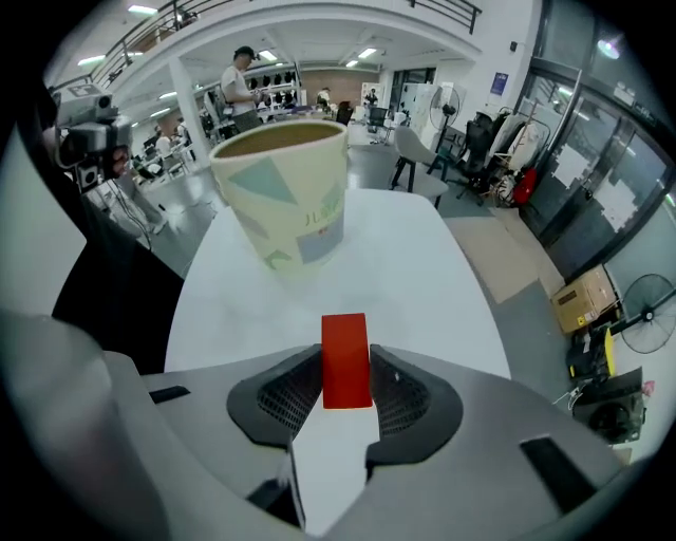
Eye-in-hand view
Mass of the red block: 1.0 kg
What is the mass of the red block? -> The red block has a mass of 1.0 kg.
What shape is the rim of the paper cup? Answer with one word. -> Round
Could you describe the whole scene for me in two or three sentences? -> A gripper with dark fingertips is holding a red block in front of a white tabletop, where a pale cup with green shapes stands. Behind it is a bright open workspace with people, chairs, standing fans and a rack of clothes. Glass doors and a cardboard box are on the right, and a railing runs along an upper level.
camera to the spot at pixel (467, 212) distance pls
Answer in cm. -> 167.0 centimetres
Out of the container @ (284, 190) and the spot at pixel (216, 246), which one is the farther away? -> The spot at pixel (216, 246)
Which of these two is further from the camera: the spot at pixel (357, 295), the spot at pixel (212, 196)? -> The spot at pixel (212, 196)
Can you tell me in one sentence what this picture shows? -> A gripper holds a red block above a white surface with a patterned paper cup on it, in a large, busy indoor workspace.
I need the actual distance from the spot at pixel (342, 394) to the container @ (284, 190), not the on-screen one. Answer in cm. -> 17.8 centimetres
